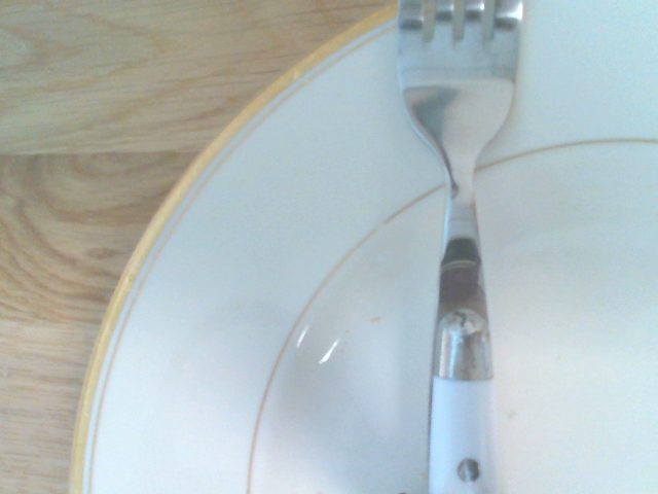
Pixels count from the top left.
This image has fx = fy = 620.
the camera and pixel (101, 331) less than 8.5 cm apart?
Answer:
no
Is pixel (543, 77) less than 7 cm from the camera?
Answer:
no
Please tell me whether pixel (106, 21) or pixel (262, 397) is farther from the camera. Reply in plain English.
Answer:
Comparing pixel (106, 21) with pixel (262, 397), the object at greater depth is pixel (106, 21).
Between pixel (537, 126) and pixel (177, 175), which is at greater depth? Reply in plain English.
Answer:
Ranking pixel (537, 126) and pixel (177, 175) by depth, the farther comes out as pixel (177, 175).
